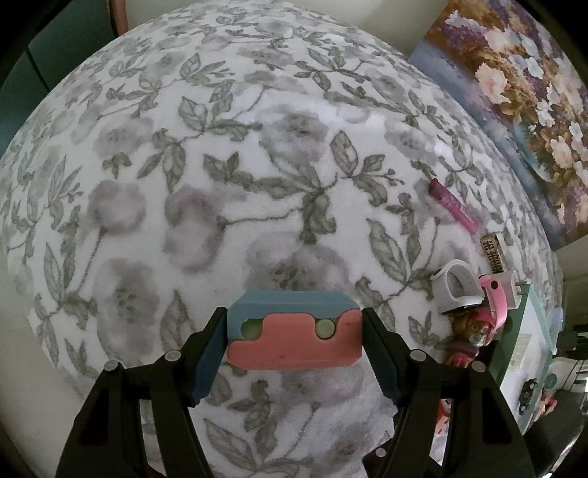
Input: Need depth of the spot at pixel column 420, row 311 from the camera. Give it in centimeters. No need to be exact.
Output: The spot at pixel column 420, row 311 sits about 17 centimeters away.
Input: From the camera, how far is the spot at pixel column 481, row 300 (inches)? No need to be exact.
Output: Estimated at 6 inches.
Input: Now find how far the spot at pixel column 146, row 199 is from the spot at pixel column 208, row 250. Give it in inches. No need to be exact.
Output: About 3 inches.
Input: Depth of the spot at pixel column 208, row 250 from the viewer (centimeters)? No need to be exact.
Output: The camera is 15 centimeters from the spot at pixel column 208, row 250.
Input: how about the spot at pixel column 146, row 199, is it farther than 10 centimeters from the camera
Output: Yes
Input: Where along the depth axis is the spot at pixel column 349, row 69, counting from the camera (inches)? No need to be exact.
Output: Estimated at 9 inches.
